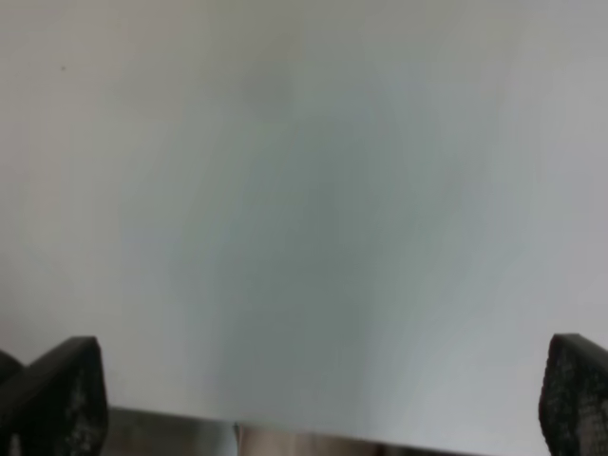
What depth does the camera see the point at (526,389) at?
[1] 0.702 m
[2] 0.327 m
[3] 3.239 m
[4] 1.508 m

2

Let me know the depth of the point at (60,102).
[1] 0.161 m
[2] 0.311 m

2

The point at (340,151): more than 0.7 m from the lens or not?
[1] No
[2] Yes

1

What's the length of the vector from the point at (60,102) to the point at (341,386)?
[1] 0.217 m
[2] 0.383 m

1

So how far away from us is the point at (349,182) in this picture?
[1] 0.101 m
[2] 0.318 m
[3] 0.179 m
[4] 0.057 m

2

